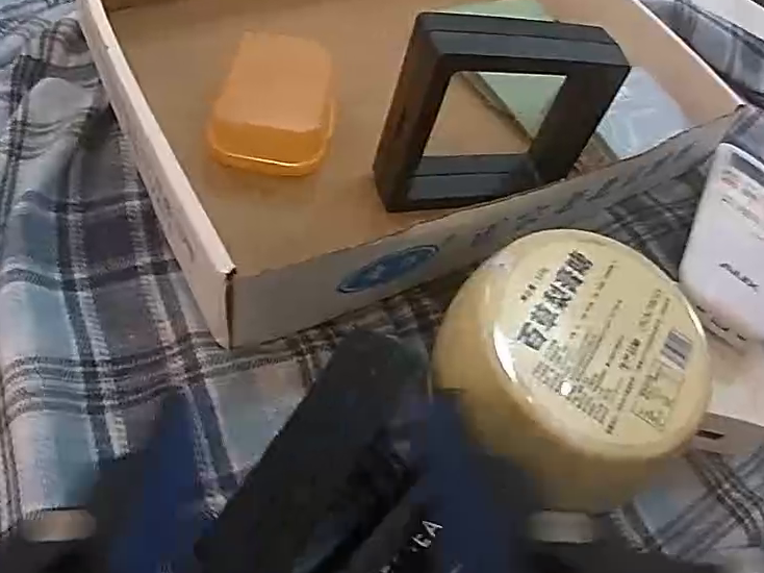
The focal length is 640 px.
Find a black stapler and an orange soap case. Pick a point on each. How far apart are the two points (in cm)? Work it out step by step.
Black stapler: pixel (332, 475), depth ≈ 12.5 cm
Orange soap case: pixel (275, 105), depth ≈ 21.4 cm
Gap across the image ≈ 9.5 cm
Depth gap = 21.4 − 12.5 = 8.9 cm
Straight-line distance = √(gap across the image² + depth gap²) = √(9.5² + 8.9²) = 13.0 cm
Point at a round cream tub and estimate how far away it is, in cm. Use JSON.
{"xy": [571, 350], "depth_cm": 13.5}
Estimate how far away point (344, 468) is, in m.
0.126
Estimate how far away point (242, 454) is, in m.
0.159
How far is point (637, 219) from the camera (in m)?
0.232
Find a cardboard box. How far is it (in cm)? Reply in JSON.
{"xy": [207, 256], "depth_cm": 14.9}
